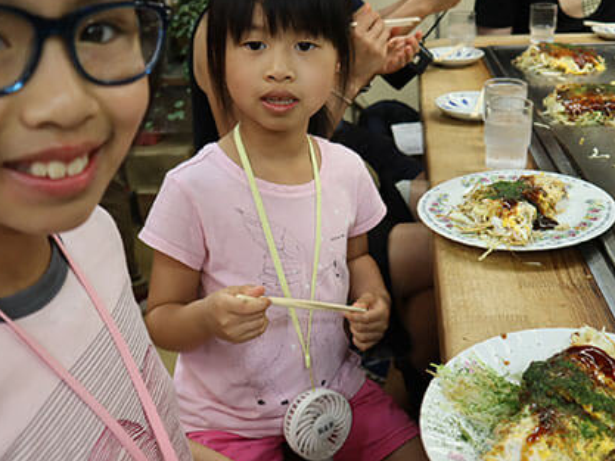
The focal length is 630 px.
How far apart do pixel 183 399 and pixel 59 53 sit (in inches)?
41.0

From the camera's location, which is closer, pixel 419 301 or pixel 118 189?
pixel 419 301

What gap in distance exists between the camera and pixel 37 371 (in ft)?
2.41

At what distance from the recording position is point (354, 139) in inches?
109

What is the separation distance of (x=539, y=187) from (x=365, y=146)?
1372 millimetres

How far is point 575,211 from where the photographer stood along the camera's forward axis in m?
1.38

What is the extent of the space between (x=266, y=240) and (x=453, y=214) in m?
0.42

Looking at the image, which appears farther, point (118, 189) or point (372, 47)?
point (118, 189)

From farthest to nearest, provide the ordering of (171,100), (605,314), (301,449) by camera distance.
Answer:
(171,100) > (301,449) > (605,314)

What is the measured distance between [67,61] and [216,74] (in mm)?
895

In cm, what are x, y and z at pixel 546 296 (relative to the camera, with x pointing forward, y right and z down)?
(112, 43, 12)

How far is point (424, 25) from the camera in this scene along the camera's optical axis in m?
5.15

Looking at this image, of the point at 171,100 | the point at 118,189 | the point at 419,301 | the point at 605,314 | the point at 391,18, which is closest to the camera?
the point at 605,314

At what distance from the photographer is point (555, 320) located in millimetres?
1050

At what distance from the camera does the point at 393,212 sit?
243 centimetres

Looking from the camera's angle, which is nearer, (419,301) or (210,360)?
(210,360)

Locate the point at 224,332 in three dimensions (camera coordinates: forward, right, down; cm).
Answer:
(126, -16, 20)

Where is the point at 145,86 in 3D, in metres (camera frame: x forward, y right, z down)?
(0.72, -0.18, -0.16)

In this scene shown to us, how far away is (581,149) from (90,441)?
151 centimetres

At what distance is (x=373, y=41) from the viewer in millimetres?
2012

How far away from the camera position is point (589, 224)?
1.29 meters

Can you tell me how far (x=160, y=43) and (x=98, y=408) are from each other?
442 mm

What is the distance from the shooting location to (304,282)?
1448mm
